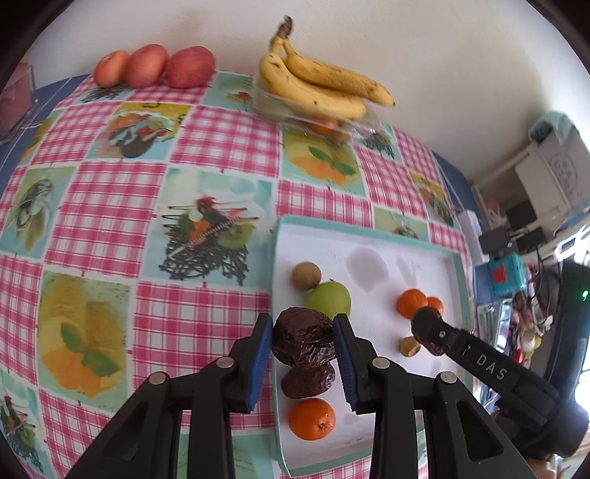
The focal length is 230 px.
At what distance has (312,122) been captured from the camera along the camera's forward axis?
263 mm

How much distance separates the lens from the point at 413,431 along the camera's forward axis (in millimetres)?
37

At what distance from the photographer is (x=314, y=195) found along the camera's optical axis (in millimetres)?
252

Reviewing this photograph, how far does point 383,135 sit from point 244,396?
18.21 inches

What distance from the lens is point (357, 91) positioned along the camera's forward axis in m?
0.271

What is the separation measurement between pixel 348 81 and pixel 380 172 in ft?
0.477

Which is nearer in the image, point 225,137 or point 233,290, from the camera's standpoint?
point 233,290

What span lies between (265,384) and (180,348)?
0.250 feet

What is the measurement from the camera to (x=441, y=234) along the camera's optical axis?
324 millimetres

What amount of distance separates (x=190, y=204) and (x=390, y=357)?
0.258m

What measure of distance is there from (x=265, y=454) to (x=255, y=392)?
0.148 metres

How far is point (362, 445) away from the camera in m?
0.155

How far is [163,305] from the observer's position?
0.521 feet

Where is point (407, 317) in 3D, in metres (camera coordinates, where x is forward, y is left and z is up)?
(0.219, -0.123, -0.083)

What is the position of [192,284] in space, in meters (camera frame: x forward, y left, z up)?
(0.175, 0.086, -0.036)

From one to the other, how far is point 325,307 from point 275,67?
269mm

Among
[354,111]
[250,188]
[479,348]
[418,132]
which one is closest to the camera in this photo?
[479,348]

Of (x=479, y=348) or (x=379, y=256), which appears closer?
(x=479, y=348)

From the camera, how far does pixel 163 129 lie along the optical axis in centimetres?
22.0

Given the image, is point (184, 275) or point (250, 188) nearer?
point (184, 275)

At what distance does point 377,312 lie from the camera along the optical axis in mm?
225

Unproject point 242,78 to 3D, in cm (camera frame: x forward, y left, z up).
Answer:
(32.0, 9.3, 28.4)

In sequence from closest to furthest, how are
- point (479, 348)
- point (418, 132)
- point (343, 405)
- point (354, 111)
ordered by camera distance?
1. point (479, 348)
2. point (343, 405)
3. point (354, 111)
4. point (418, 132)
